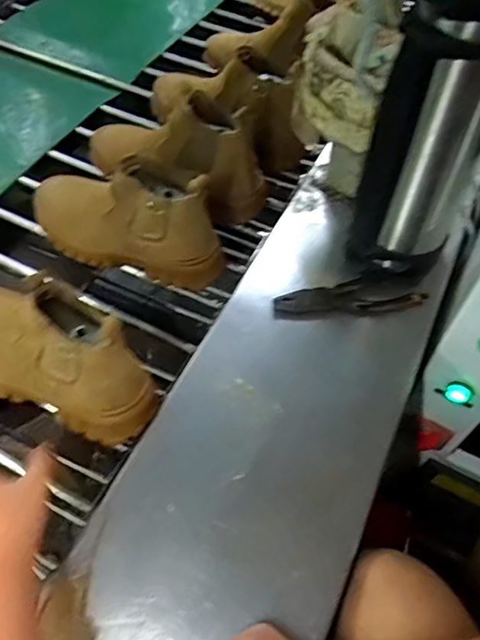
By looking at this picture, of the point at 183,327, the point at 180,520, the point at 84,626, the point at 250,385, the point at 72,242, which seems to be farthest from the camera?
the point at 183,327

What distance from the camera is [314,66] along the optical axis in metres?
0.59

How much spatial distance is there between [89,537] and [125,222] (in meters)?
0.37

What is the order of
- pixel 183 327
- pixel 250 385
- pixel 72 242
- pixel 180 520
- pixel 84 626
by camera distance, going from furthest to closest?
pixel 183 327, pixel 72 242, pixel 250 385, pixel 180 520, pixel 84 626

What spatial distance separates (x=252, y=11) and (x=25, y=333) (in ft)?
3.11

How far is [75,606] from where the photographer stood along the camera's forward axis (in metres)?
0.47

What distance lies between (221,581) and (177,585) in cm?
4.0

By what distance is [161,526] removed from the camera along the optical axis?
1.689 feet

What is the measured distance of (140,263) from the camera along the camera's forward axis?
71.1 cm

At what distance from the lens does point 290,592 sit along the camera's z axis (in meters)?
0.48

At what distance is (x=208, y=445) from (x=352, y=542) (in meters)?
0.17

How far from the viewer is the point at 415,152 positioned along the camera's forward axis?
53.7 cm

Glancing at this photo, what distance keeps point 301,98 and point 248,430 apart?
405 mm

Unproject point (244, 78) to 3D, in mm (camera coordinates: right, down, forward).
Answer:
(6, -354, 767)

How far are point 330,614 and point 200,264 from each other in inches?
16.66

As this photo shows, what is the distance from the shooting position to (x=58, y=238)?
2.454ft

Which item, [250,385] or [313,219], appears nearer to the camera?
[250,385]

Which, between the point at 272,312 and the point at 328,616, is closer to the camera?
the point at 328,616

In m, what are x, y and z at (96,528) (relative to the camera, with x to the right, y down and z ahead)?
(-0.138, 0.200, 0.513)

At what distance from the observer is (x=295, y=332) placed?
0.64 meters

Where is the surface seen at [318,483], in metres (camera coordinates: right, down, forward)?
(0.078, 0.162, 0.523)

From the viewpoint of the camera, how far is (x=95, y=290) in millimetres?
1152

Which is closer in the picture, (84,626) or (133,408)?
(84,626)
